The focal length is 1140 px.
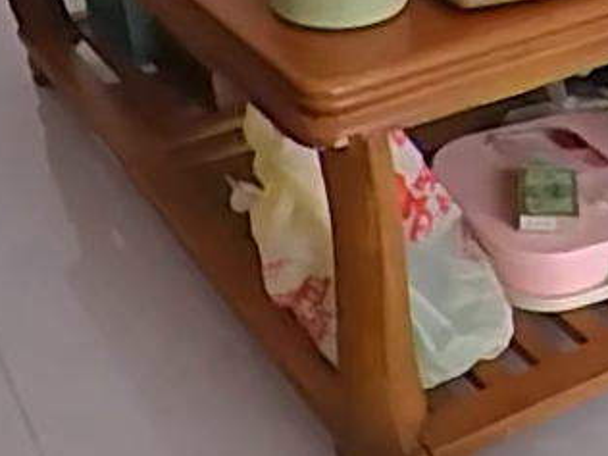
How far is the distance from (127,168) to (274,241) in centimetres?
56.5

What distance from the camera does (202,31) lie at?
3.011ft

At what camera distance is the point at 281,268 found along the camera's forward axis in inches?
41.38

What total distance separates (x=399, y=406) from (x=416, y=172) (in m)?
0.261

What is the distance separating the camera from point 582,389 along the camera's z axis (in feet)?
3.255

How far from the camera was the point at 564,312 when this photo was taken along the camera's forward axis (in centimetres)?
108.7

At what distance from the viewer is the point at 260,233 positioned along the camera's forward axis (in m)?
1.064

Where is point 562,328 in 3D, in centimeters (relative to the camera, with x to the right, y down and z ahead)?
(25.0, 9.7, 108.9)

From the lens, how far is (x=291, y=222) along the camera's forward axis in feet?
3.439

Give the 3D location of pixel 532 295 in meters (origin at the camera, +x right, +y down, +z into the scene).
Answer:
(0.217, 0.064, 1.075)

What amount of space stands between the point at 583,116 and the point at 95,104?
0.730 metres

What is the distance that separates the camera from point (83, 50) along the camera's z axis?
1.758 meters

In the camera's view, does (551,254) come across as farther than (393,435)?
Yes

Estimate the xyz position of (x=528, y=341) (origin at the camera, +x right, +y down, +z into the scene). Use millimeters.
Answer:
(213, 108, 1073)

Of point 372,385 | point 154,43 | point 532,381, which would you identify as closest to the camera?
point 372,385

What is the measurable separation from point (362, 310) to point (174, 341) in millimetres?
538

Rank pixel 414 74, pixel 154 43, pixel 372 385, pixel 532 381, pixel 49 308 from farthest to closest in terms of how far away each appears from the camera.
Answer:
1. pixel 49 308
2. pixel 154 43
3. pixel 532 381
4. pixel 372 385
5. pixel 414 74

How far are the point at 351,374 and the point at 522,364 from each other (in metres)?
0.200

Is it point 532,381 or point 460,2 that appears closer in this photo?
point 460,2

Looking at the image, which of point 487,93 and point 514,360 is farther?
point 514,360

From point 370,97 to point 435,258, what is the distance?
1.122 feet

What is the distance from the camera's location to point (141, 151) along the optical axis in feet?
5.046

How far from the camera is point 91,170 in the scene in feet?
5.906
